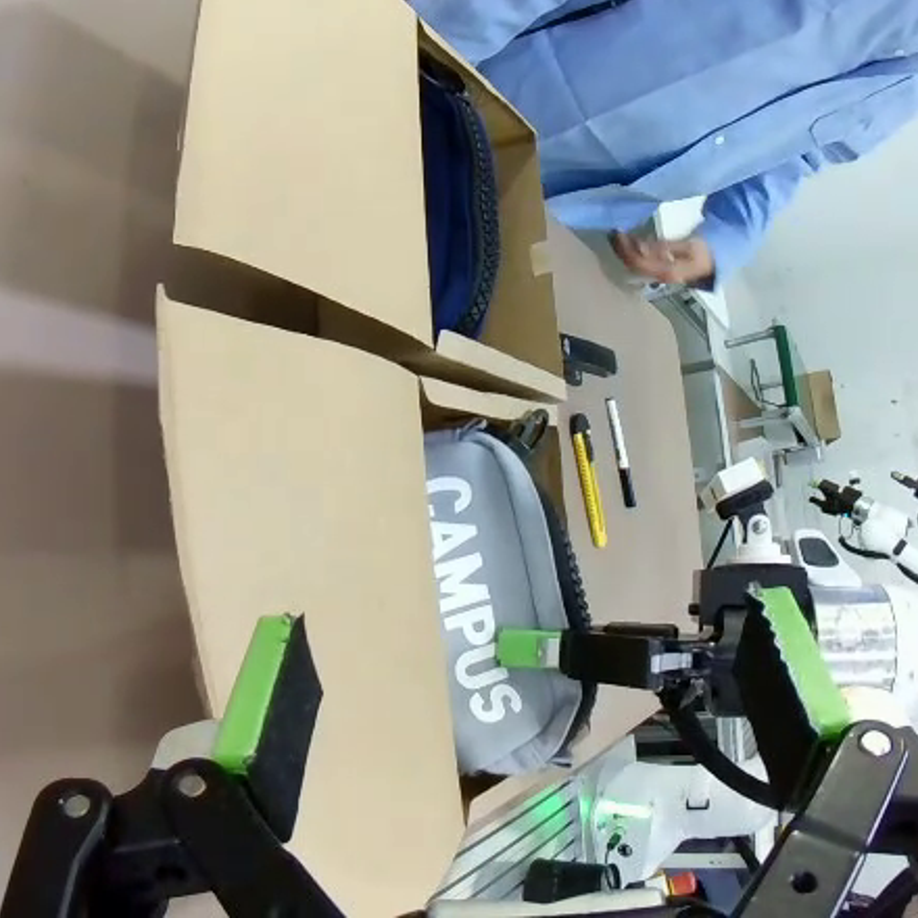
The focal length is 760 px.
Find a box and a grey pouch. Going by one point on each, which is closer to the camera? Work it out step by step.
Box: at (303, 186), depth: about 31.2 cm
Grey pouch: at (505, 572), depth: about 42.2 cm
Compare the depths: 31.2 < 42.2
Closer: box
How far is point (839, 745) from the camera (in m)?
0.090
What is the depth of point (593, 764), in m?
1.001
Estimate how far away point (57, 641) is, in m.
0.272
